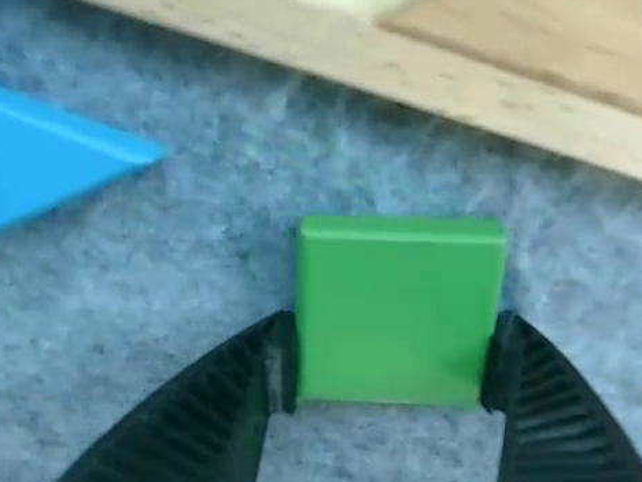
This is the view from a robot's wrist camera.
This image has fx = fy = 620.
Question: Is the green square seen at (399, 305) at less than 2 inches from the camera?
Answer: no

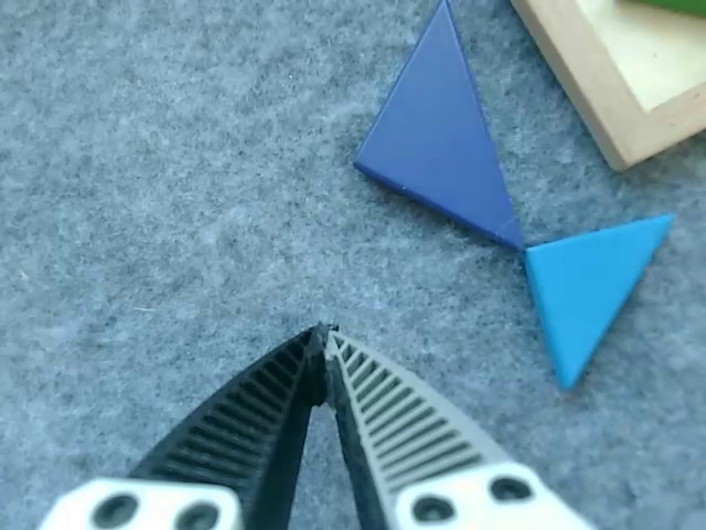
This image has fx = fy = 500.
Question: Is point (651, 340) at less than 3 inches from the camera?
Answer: no

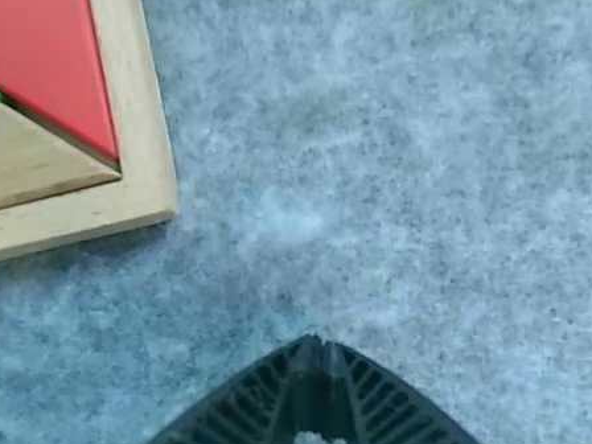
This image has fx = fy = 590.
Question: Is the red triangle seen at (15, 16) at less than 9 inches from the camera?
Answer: yes

